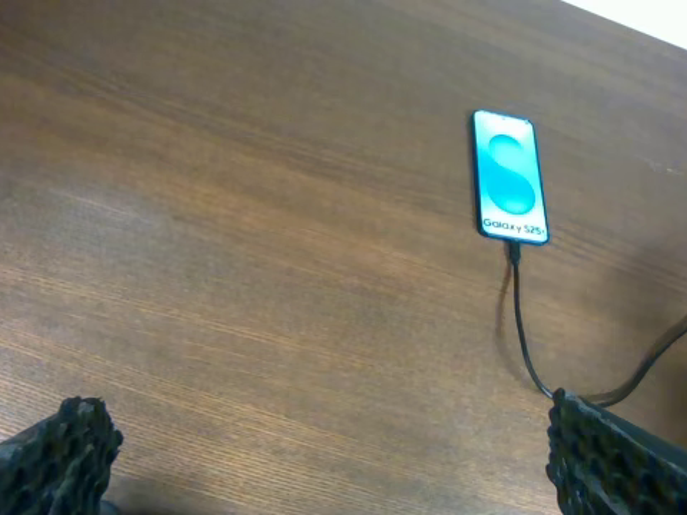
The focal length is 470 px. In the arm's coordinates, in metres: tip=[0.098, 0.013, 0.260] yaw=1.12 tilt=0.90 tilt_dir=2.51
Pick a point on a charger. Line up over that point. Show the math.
Charger: pixel (518, 308)
Spot straight below the gripper: (248, 452)
Gap right in the image ≈ 0.241 m
Gap up in the image ≈ 0.130 m
Image right, in the arm's axes = (cos(yaw), sin(yaw)) = (cos(1.12), sin(1.12)) = (0.436, 0.900)
Image up, in the arm's axes = (-sin(yaw), cos(yaw)) = (-0.900, 0.436)
Move = gap right × image right + gap up × image up = 0.241 × (0.436, 0.900) + 0.130 × (-0.900, 0.436) = (-0.012, 0.274) m
Target = tip + move = (0.098, 0.013) + (-0.012, 0.274) = (0.086, 0.287) m
Distance to move = √((-0.012)² + 0.274²) = 0.274 m
Already lined up (within 0.02 m)? 0.274 ≥ 0.02, so no
